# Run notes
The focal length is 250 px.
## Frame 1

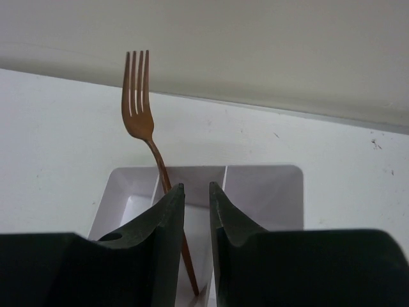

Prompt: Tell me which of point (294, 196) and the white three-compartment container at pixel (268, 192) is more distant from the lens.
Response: The white three-compartment container at pixel (268, 192).

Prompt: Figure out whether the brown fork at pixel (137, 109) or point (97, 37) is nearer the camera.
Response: The brown fork at pixel (137, 109).

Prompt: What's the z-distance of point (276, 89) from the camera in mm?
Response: About 334 millimeters.

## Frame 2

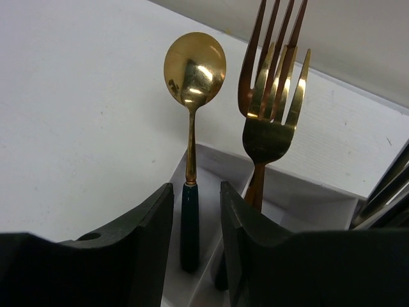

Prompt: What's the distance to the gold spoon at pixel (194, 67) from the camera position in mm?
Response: About 155 millimeters.

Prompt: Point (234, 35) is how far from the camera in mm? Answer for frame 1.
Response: About 270 millimeters.

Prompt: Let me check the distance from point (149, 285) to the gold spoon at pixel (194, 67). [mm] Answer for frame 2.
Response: About 121 millimeters.

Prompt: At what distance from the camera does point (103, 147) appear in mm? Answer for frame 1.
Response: About 307 millimeters.

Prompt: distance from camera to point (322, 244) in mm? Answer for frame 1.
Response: About 32 millimeters.

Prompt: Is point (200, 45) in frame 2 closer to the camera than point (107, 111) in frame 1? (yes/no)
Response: Yes.

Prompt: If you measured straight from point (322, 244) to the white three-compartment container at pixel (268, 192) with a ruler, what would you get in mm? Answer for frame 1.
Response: About 165 millimeters.

